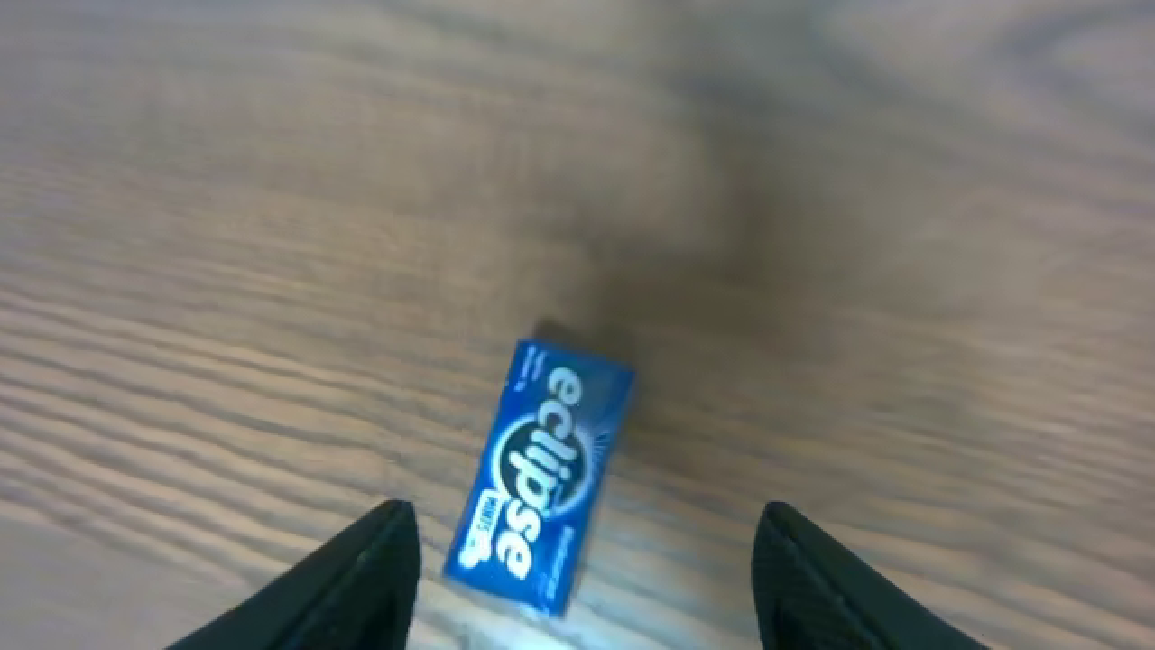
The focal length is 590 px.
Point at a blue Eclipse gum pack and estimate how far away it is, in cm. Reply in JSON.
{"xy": [515, 551], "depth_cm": 17.3}
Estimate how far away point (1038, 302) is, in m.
0.195
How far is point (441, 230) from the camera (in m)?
0.227
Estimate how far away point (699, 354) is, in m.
0.204
